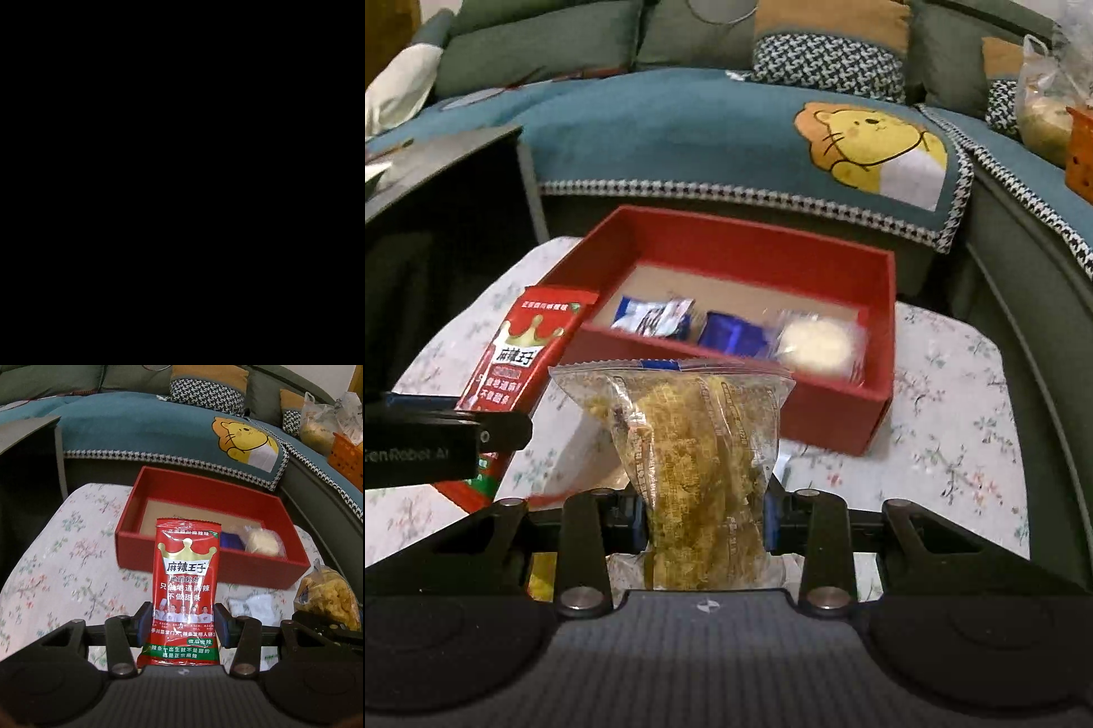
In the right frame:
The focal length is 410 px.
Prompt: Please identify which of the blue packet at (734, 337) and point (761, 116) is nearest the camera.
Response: the blue packet at (734, 337)

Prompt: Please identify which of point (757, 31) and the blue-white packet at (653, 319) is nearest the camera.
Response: the blue-white packet at (653, 319)

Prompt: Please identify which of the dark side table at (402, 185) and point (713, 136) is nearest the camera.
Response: the dark side table at (402, 185)

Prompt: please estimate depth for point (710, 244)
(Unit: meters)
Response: 0.413m

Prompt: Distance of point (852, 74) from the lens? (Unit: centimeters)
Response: 69.3cm

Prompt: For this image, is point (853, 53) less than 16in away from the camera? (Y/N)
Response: N

